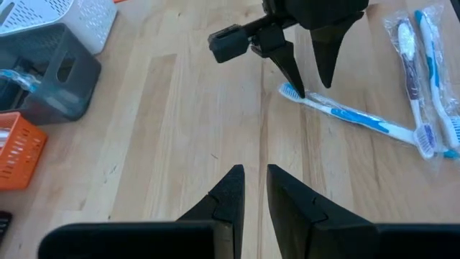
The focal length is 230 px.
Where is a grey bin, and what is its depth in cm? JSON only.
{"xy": [54, 57], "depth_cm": 32.8}
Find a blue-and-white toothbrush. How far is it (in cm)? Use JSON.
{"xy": [346, 114], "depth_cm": 26.0}
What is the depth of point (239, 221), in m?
0.075
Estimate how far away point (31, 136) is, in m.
0.355
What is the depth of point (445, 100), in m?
0.241
